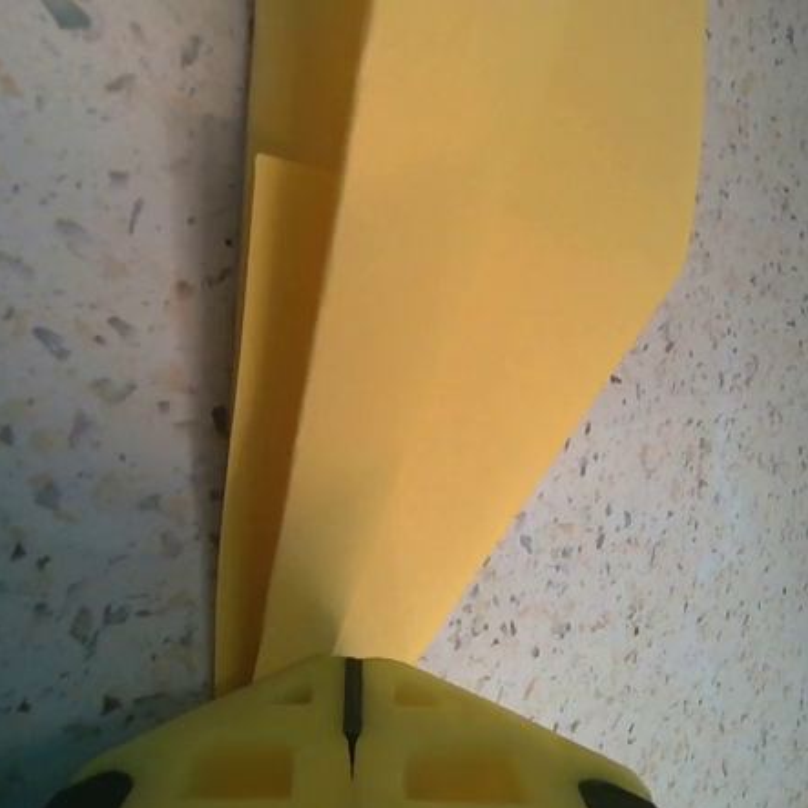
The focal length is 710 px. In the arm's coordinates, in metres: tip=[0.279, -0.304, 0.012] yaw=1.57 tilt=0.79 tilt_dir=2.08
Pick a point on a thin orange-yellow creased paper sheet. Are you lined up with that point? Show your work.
Thin orange-yellow creased paper sheet: at (473, 172)
Going straight down, the gripper lands at: (335, 687)
Error right in the picture ≈ 0.016 m
Error up in the picture ≈ 0.068 m
Picture right, in the arm's axes = (cos(yaw), sin(yaw)) = (cos(1.57), sin(1.57)) = (0.001, 1.000)
Picture up, in the arm's axes = (-sin(yaw), cos(yaw)) = (-1.000, 0.001)
Move = error right · picture right + error up · picture up = 0.016 · (0.001, 1.000) + 0.068 · (-1.000, 0.001) = (-0.068, 0.016) m
New position = tip + move = (0.279, -0.304) + (-0.068, 0.016) = (0.211, -0.288) m
Distance to move = √((-0.068)² + 0.016²) = 0.070 m
Lined up (within 0.02 m)? 0.070 ≥ 0.02, so no
